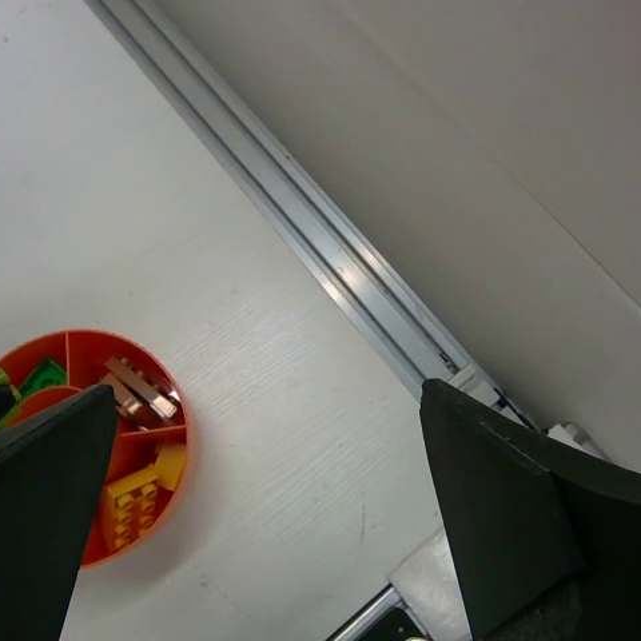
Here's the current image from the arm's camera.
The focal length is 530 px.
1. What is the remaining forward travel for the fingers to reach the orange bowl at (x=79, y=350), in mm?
Approximately 135 mm
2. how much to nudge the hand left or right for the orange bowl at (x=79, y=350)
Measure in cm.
13.4 cm left
